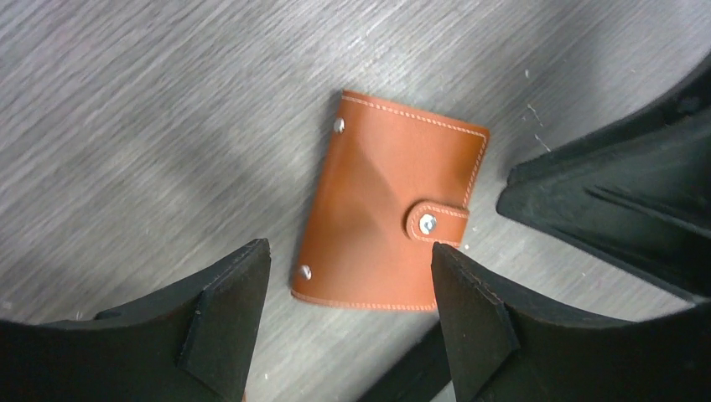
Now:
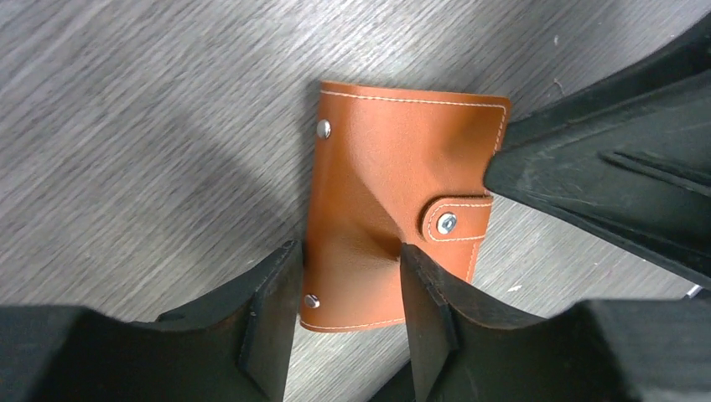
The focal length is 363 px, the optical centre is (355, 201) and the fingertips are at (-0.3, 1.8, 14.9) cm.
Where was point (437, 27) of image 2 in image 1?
[424, 62]
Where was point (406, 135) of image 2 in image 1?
[403, 143]
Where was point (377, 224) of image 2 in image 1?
[372, 214]
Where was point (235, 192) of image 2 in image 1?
[250, 174]
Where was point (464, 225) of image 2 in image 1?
[443, 228]
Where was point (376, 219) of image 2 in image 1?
[371, 210]
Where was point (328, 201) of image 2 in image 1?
[334, 185]
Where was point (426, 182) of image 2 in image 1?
[414, 186]
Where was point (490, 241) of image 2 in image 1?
[477, 244]
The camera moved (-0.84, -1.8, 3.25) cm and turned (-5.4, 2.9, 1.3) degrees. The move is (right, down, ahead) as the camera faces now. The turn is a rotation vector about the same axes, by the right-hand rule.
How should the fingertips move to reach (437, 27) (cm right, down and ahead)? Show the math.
Match in image 1: (424, 62)
Lens distortion: small
Corrected for the turn = (424, 62) rotated by (5.4, -2.9, -1.3) degrees = (404, 21)
Shift in x = 404 - 437 = -33 px
Pixels from centre = 404 - 355 = 49 px
Depth = (focal length * move right - pixels from centre * move ahead) / shift = (363 * (-0.84) - 49 * 3.25) / (-33) = (-304.92 - 159.25) / (-33) = -464.17 / (-33) = 14.1 cm
Right of the camera = (x - centre x) * depth / focal length = (437 - 355) * 14.1 / 363 = 3.2 cm
Down from the camera = (y - centre y) * depth / focal length = (27 - 201) * 14.1 / 363 = -6.8 cm
Offset = (right, down, depth) - fingertips = (3.2, -6.8, 14.1) - (-0.3, 1.8, 14.9) = (3.5, -8.6, -0.8) cm
Between the fingers? no
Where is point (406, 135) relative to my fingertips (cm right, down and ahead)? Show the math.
Match in image 1: (403, 143)
Lens distortion: small
Corrected for the turn = (403, 143) rotated by (5.4, -2.9, -1.3) degrees = (383, 107)
Shift in y = 107 - 135 = -28 px
Pixels from centre = 107 - 201 = -94 px
Depth = (focal length * move down - pixels from centre * move ahead) / shift = (363 * (-1.8) - (-94) * 3.25) / (-28) = (-653.4 - (-305.5)) / (-28) = -347.9 / (-28) = 12.4 cm
Right of the camera = (x - centre x) * depth / focal length = (406 - 355) * 12.4 / 363 = 1.7 cm
Down from the camera = (y - centre y) * depth / focal length = (135 - 201) * 12.4 / 363 = -2.3 cm
Offset = (right, down, depth) - fingertips = (1.7, -2.3, 12.4) - (-0.3, 1.8, 14.9) = (2.0, -4.1, -2.5) cm
Between the fingers? no
